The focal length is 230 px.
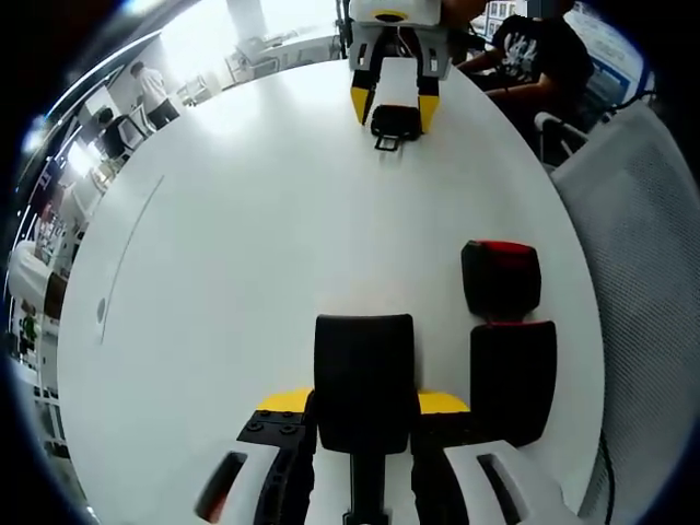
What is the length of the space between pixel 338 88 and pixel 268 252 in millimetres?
338

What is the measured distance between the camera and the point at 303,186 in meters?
0.201

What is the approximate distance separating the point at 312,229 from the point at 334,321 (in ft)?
0.311

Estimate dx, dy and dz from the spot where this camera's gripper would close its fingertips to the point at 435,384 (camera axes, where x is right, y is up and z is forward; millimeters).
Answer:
(43, -7, 13)

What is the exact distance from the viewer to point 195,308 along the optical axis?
0.163 metres

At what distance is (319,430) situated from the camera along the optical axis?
97 mm

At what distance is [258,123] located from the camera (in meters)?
0.277

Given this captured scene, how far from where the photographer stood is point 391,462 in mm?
112

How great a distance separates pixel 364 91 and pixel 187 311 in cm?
27.6

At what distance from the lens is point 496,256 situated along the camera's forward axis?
0.124 metres

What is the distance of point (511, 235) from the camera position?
0.163m

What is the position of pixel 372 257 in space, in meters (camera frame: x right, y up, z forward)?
(0.008, 0.016, 0.166)

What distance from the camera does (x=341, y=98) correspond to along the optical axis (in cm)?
27.7

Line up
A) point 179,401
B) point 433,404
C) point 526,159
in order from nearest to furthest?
1. point 433,404
2. point 179,401
3. point 526,159

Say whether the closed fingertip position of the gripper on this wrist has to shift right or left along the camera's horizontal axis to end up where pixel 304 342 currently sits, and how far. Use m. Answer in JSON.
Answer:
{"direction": "left", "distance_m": 0.040}

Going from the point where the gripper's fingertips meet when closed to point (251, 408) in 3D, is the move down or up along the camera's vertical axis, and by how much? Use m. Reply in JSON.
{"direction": "down", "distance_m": 0.031}

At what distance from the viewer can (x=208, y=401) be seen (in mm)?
133

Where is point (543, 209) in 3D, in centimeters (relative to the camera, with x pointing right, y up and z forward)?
(18.2, 7.0, 17.1)

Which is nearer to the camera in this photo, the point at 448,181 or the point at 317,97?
the point at 448,181

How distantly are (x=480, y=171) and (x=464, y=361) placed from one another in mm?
181

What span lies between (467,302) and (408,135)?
179 millimetres

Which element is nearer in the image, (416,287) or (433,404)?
(433,404)

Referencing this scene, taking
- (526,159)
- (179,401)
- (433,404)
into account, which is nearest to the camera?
(433,404)

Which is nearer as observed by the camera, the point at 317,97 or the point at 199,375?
the point at 199,375

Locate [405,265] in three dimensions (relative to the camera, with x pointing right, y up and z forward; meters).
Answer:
(0.031, 0.010, 0.161)

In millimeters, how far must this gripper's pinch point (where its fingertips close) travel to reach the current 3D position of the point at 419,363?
39

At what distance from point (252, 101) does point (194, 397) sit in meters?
0.515
